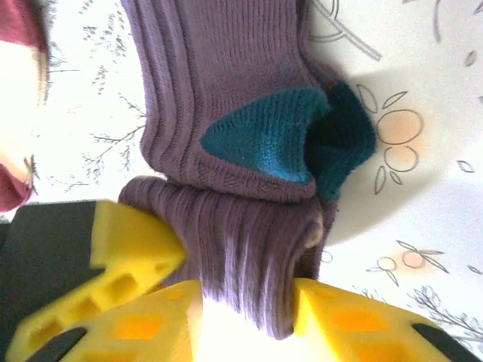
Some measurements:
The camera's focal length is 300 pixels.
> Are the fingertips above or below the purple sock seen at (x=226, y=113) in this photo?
below
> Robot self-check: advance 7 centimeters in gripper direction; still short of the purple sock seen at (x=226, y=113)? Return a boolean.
false
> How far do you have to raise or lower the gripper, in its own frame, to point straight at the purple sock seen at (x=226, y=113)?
up: 4.8 centimeters
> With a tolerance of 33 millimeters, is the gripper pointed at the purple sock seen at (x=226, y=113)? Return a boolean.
false
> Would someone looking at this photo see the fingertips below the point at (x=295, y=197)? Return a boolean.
true
